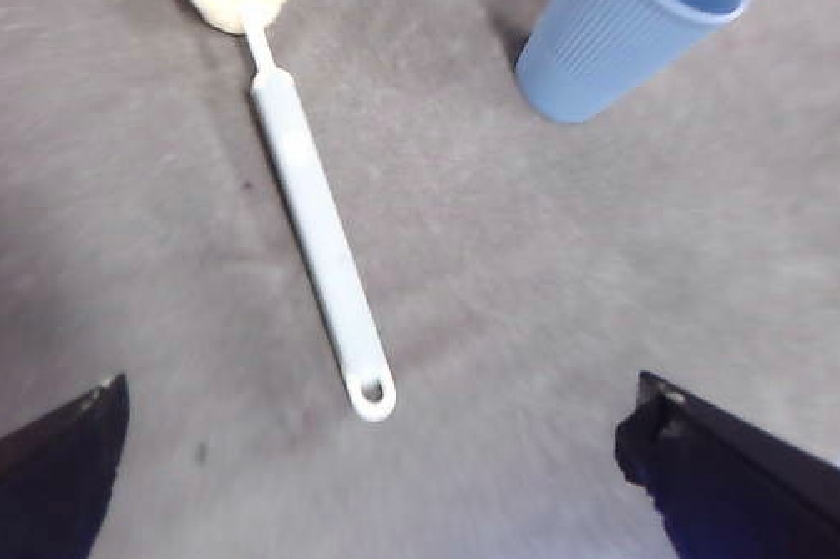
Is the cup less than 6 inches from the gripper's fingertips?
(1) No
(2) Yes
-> 1
